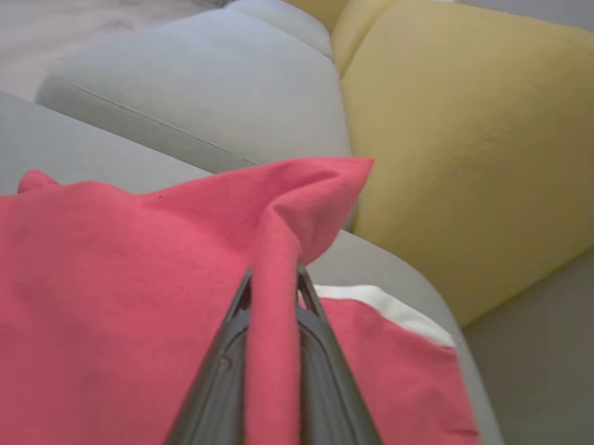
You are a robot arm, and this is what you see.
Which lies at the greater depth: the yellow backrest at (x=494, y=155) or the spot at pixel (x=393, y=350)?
yellow backrest at (x=494, y=155)
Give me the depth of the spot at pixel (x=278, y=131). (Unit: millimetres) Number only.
574
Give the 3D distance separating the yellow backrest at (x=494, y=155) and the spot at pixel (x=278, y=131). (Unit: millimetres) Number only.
337
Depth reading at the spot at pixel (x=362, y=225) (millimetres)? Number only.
537
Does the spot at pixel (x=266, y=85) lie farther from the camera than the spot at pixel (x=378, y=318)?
Yes.
